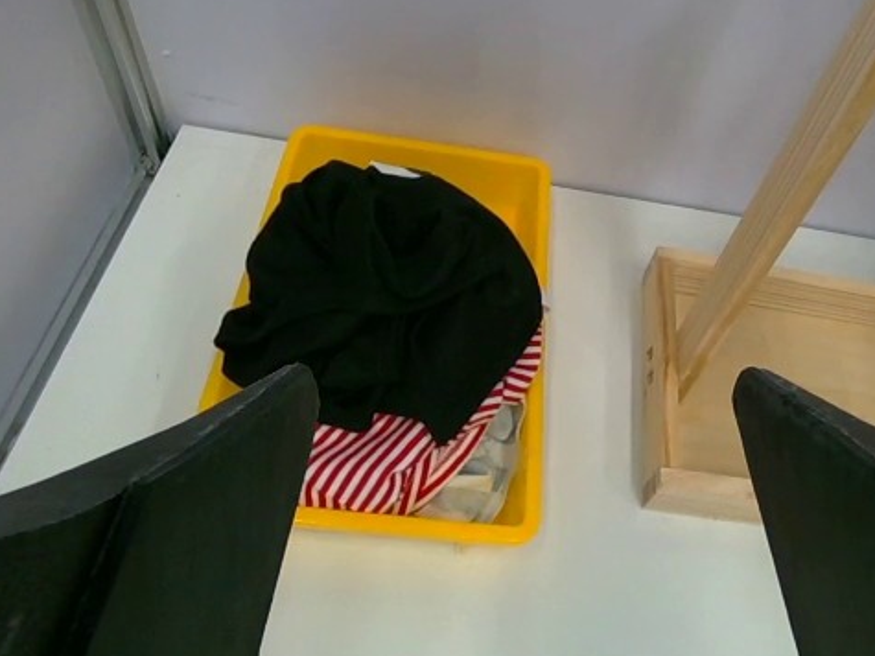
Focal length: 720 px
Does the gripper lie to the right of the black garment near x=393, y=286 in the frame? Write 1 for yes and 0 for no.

1

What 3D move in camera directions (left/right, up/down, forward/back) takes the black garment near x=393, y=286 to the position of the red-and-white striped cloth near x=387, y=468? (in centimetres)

0.8 cm left; 11.8 cm down; 2.1 cm forward

